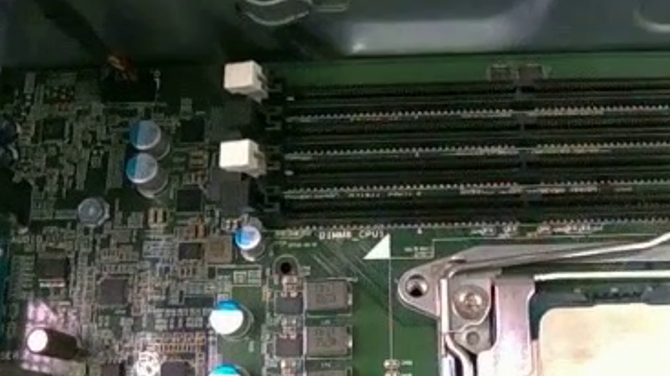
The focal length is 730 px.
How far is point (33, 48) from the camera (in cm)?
18.2
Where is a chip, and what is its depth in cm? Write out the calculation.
Location: (329, 342)
Endpoints: (305, 341), (351, 341)
Size in pixels = 351 - 305 = 46 px
Real size: about 1.1 cm
Distance = focal length * real size / size in pixels = 730 * 1.1 / 46 = 17.5 cm
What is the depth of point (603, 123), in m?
0.184
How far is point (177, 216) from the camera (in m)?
0.183
